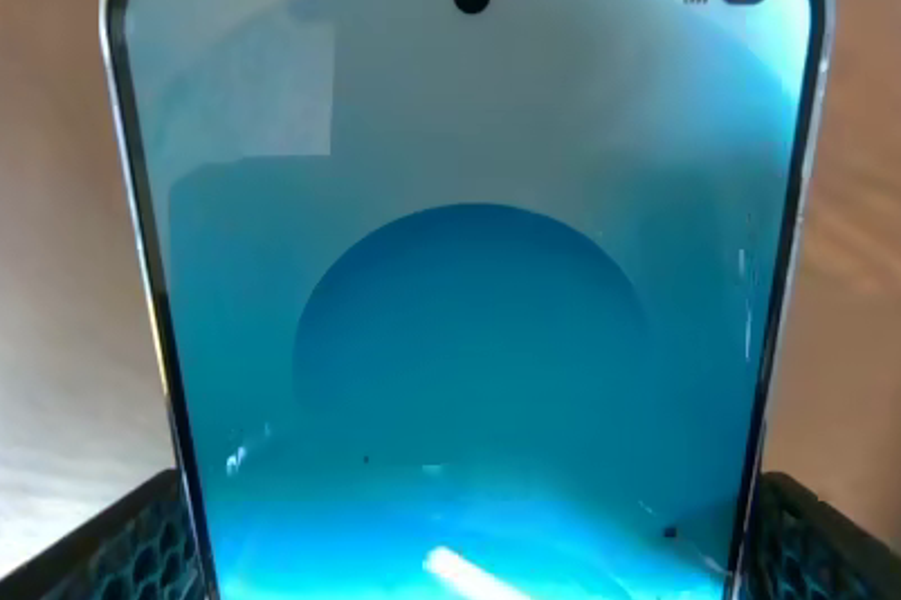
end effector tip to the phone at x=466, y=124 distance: 52 millimetres.
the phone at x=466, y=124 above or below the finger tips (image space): Above.
